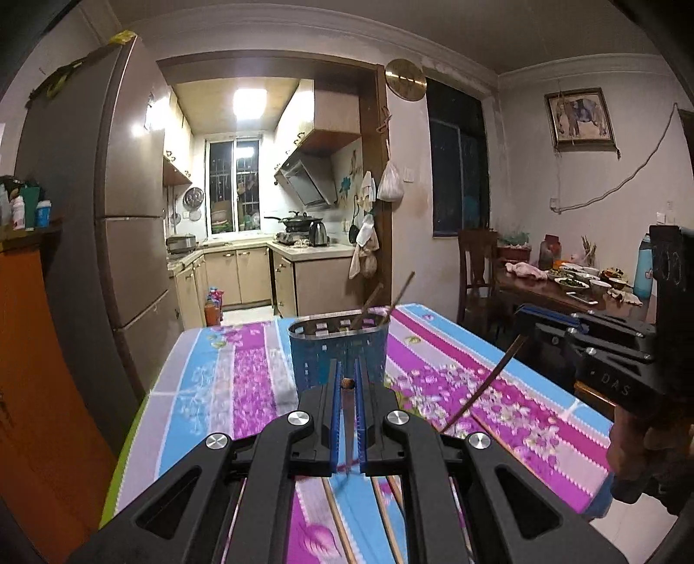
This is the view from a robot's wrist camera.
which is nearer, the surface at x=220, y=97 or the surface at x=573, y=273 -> The surface at x=573, y=273.
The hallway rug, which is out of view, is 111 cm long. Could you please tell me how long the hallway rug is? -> 111 cm
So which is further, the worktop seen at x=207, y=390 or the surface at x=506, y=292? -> That's the surface at x=506, y=292.
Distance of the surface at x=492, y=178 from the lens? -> It's about 2.05 meters away.
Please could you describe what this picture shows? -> A wrist or hand-held camera view shows black gripper jaws over a table with a colourful floral cloth, a blue basket and some sticks, with another gripper at the right and a kitchen behind.
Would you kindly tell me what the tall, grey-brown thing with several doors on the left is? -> A refrigerator
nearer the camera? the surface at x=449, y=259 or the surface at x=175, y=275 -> Closer: the surface at x=175, y=275
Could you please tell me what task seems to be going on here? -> Chopsticks are seemingly being picked up from a table and placed into a basket.
